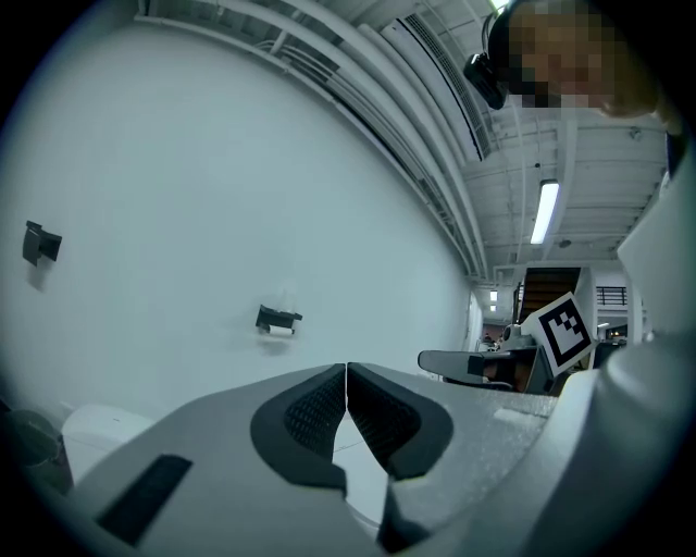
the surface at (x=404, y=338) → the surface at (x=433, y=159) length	176cm
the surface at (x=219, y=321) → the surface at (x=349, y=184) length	114cm
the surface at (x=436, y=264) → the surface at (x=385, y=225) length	128cm
